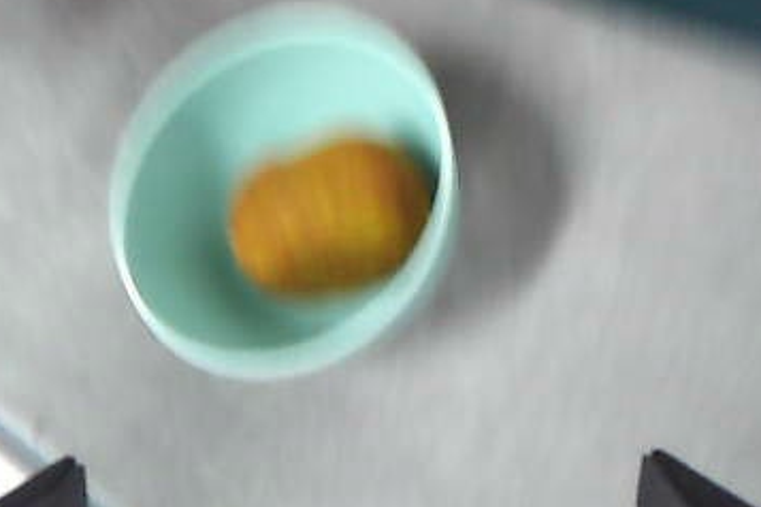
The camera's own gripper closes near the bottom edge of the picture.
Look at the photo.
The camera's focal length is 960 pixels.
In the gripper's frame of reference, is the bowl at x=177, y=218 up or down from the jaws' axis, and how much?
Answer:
down 3.7 centimetres
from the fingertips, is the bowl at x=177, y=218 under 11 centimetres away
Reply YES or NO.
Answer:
NO
